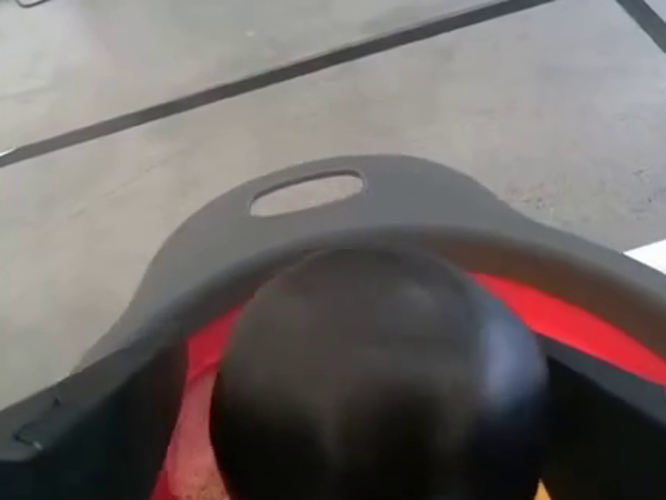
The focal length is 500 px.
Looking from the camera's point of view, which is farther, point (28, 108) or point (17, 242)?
point (28, 108)

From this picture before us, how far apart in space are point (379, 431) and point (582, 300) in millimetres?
80

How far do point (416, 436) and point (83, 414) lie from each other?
0.04 meters

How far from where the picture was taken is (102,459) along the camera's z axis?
6.6 centimetres

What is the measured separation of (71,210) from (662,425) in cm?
36.2

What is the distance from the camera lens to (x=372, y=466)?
71 mm

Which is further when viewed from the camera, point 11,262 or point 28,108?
point 28,108

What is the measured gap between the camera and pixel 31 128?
0.40 meters

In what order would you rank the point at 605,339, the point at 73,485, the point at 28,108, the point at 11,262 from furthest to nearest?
the point at 28,108 → the point at 11,262 → the point at 605,339 → the point at 73,485

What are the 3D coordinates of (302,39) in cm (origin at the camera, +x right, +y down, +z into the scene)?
(-2.5, -17.0, 40.4)

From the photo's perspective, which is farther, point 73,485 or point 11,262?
point 11,262

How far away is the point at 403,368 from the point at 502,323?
0.063 ft

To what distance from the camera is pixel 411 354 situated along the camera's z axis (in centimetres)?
7.4

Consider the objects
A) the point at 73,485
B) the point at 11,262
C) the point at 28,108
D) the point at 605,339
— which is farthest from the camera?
the point at 28,108

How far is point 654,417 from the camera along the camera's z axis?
68 mm

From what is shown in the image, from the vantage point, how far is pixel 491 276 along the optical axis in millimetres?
133

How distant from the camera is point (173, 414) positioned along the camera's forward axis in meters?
0.09

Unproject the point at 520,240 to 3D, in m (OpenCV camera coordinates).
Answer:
(0.048, -0.002, 0.130)

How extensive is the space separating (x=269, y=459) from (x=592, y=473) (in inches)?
1.99

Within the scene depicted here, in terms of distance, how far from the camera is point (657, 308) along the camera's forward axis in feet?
0.40

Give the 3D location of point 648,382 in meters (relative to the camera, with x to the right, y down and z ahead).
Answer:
(0.049, 0.021, 0.079)

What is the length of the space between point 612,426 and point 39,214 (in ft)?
1.22

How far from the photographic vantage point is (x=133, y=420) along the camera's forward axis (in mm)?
76
